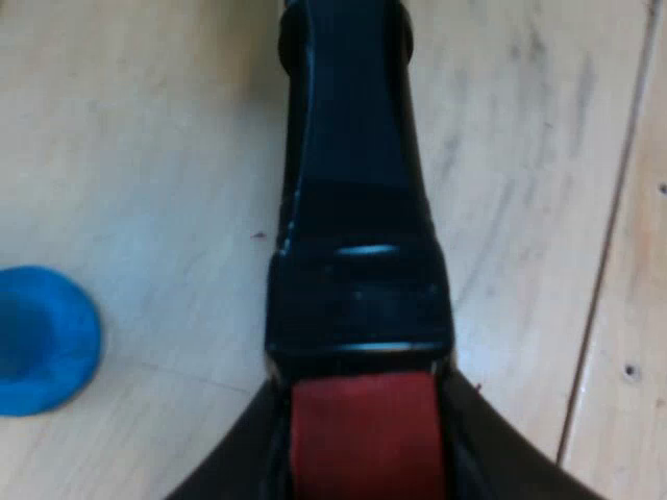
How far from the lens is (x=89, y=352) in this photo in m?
0.211

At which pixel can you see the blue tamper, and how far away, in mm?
(42, 339), 199 mm

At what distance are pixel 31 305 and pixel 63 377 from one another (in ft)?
0.084

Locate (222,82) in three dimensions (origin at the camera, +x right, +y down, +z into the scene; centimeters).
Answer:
(-4.6, -7.1, 24.7)

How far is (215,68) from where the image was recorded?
24.8 cm

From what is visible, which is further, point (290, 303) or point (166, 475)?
point (166, 475)

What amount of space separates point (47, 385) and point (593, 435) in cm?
18.3

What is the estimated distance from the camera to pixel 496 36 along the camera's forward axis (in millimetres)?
255

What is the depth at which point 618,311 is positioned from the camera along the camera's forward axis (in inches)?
9.05

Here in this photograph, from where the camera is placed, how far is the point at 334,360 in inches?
3.40

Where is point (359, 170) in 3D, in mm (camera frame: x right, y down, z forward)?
(3, -15, 97)

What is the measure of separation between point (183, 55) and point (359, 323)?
7.70 inches

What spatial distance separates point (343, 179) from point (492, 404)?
149 millimetres

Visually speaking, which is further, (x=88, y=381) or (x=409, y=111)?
(x=88, y=381)

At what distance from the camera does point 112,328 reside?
8.79 inches

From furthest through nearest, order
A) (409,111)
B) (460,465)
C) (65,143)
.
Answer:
(65,143) → (409,111) → (460,465)

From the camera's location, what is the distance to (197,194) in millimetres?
236

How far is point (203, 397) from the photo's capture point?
21.9 cm
